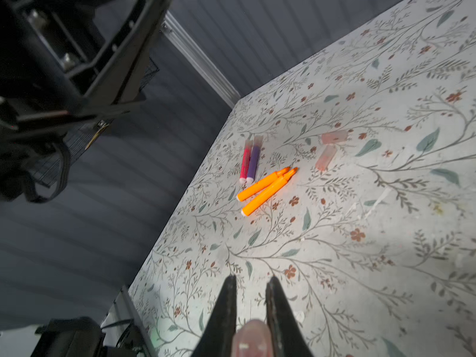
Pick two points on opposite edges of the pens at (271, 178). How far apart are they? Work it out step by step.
True span ≈ 11.6 cm
Edge pixels: (238, 199), (289, 167)
Span in the image = √((289 − 238)² + (199 − 167)²) = 60 px
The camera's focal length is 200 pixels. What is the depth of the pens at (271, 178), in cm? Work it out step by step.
Distance from the camera = focal length × true span / span in the image = 200 × 11.6 / 60 = 38.7 cm
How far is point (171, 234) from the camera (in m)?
0.539
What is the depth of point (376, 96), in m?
0.304
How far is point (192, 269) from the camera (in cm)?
38.6
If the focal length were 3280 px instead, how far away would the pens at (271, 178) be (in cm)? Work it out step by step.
Distance from the camera = focal length × true span / span in the image = 3280 × 11.6 / 60 = 634.1 cm
